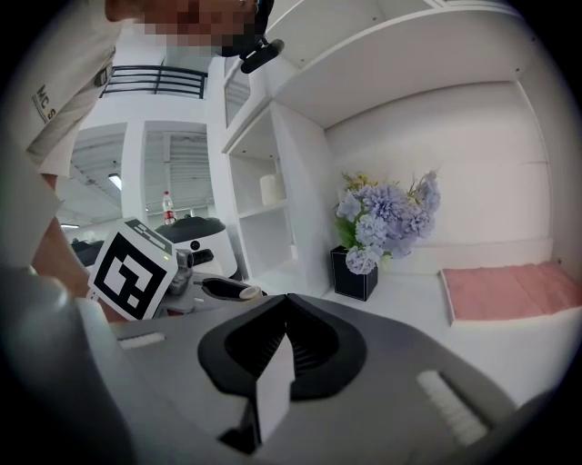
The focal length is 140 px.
The estimated depth of the point at (169, 170) from the camera is 89.6 inches.
Measured from the camera, the point at (362, 279) is 10.7 inches away.
Of the point at (350, 231) and the point at (316, 135), the camera is farther from the point at (316, 135).
